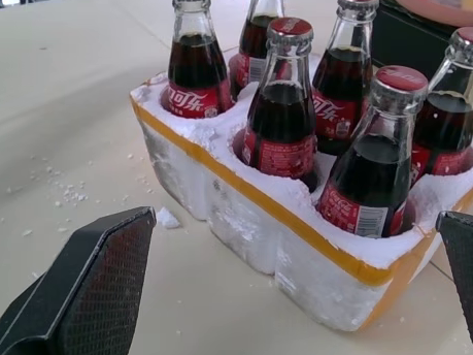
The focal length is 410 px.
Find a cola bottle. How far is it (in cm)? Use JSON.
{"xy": [364, 195], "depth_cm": 22.1}
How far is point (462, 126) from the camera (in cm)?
24.8
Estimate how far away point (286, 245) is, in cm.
25.9
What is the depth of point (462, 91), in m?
0.242
